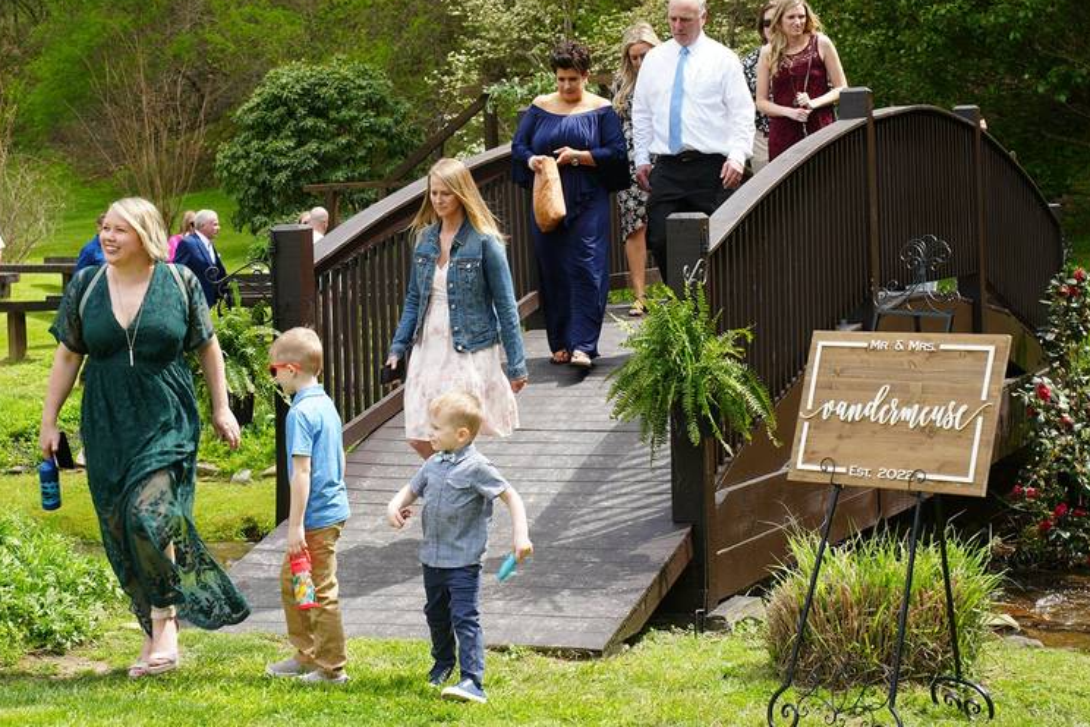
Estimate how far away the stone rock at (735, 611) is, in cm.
773.8
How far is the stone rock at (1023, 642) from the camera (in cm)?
807.0
